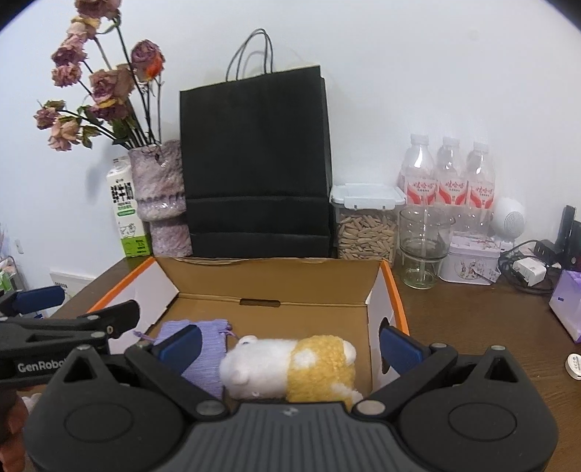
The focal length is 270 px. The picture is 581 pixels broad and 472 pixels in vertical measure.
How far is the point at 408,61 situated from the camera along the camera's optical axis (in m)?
0.396

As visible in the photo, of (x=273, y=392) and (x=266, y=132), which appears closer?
(x=273, y=392)

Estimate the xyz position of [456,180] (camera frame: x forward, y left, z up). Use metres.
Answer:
(0.413, -0.293, 0.105)

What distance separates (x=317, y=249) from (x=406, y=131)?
277 mm

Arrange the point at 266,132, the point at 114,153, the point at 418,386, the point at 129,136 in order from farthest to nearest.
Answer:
the point at 114,153 → the point at 129,136 → the point at 266,132 → the point at 418,386

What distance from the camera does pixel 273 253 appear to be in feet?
1.528

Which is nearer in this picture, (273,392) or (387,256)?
(273,392)

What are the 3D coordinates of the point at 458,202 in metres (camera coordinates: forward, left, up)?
(0.420, -0.298, 0.066)

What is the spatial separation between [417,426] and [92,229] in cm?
96.5

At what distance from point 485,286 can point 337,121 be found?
1.289 ft

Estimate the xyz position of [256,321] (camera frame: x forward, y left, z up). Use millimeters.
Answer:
(341, 44, -110)

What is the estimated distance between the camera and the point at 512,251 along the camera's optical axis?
0.410 m

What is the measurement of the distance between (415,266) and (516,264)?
0.227 metres

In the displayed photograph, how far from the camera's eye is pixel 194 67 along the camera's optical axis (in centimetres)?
48.0

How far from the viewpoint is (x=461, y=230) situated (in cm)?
42.2

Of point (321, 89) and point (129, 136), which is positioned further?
point (129, 136)

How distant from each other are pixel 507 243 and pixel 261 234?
0.474m

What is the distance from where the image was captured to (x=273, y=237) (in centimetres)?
45.7

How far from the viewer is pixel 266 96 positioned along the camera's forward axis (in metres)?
0.383

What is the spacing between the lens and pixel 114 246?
72.2cm

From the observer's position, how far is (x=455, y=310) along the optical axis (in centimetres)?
32.2

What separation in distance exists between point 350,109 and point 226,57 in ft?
0.898

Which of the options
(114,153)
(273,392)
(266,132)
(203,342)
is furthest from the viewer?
(114,153)
